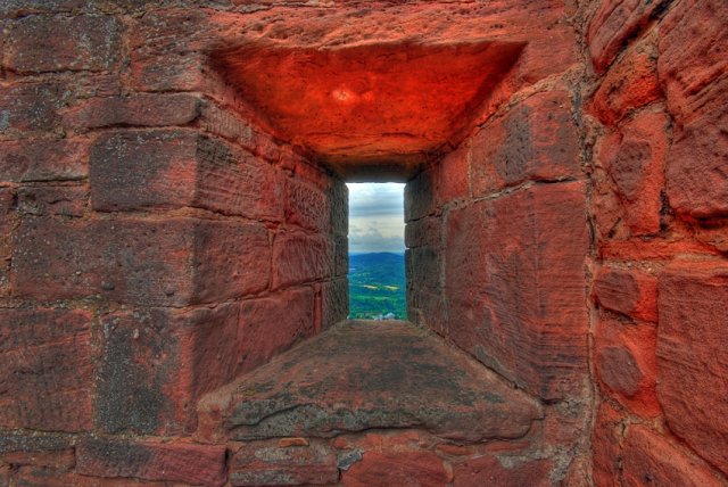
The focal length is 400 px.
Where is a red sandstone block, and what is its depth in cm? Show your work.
Location: (139, 259)
Opposite edges: (14, 259), (269, 259)
Apparent span = 269 - 14 = 255 px
Actual span ~ 66.2 cm
Distance from the camera = focal length * actual span / apparent span = 400 * 66.2 / 255 = 103.8 cm
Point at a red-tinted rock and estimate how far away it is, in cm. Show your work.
Location: (367, 389)
Opposite edges: (200, 403), (531, 399)
Apparent span = sqrt((531 - 200)**2 + (403 - 399)**2) = 331 px
Actual span ~ 90.4 cm
Distance from the camera = focal length * actual span / apparent span = 400 * 90.4 / 331 = 109.2 cm
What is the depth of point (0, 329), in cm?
105.2
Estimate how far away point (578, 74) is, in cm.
103.4
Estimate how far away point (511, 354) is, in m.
1.11
